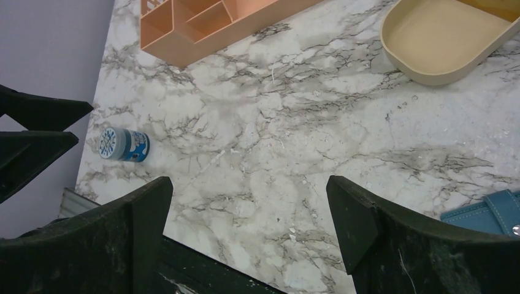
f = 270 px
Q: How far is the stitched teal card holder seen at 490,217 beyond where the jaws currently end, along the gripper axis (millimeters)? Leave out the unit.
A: 24
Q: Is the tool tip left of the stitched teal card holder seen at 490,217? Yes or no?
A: Yes
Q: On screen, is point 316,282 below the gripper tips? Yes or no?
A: Yes
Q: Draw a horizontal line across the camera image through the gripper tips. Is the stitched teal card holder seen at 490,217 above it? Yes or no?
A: No
